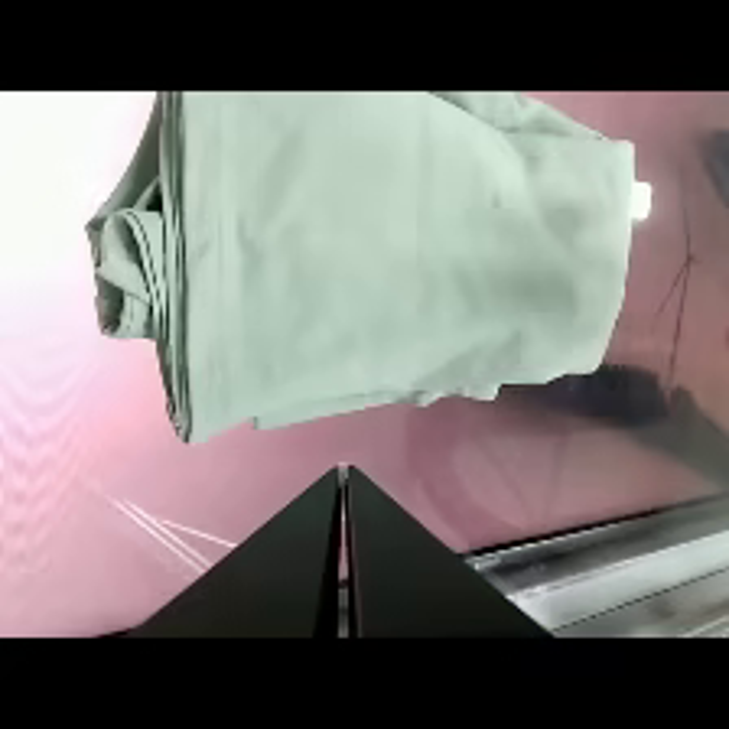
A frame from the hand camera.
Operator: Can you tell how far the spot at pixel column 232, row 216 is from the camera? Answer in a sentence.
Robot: Seen from the camera, the spot at pixel column 232, row 216 lies at a depth of 0.362 metres.
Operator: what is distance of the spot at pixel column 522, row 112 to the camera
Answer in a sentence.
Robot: Looking through the camera, the spot at pixel column 522, row 112 is about 0.453 metres away.
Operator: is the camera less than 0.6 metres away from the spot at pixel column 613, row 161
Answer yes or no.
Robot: yes
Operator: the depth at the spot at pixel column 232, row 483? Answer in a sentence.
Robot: The distance from the camera to the spot at pixel column 232, row 483 is 0.398 metres.
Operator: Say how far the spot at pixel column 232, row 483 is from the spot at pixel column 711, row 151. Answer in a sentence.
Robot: The distance of the spot at pixel column 232, row 483 from the spot at pixel column 711, row 151 is about 0.450 metres.
